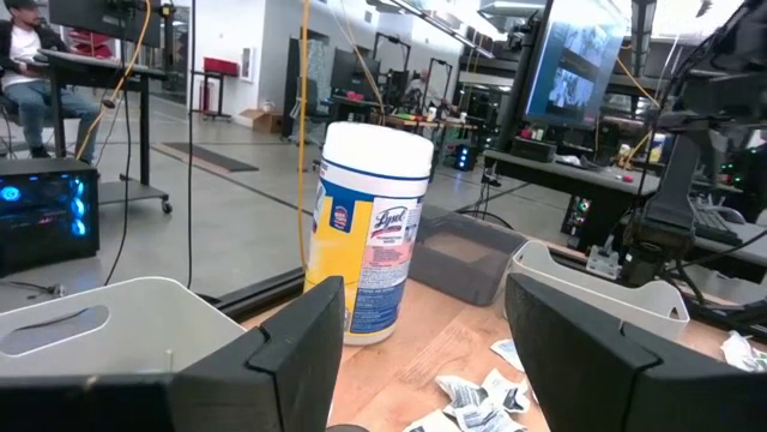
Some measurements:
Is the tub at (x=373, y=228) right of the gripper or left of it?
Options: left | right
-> left
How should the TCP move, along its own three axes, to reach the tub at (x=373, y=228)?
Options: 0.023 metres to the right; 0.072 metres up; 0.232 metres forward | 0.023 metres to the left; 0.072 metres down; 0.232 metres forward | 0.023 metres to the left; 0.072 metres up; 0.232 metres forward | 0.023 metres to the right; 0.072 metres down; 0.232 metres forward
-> 0.023 metres to the left; 0.072 metres down; 0.232 metres forward
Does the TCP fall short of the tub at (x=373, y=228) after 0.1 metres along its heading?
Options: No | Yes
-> Yes
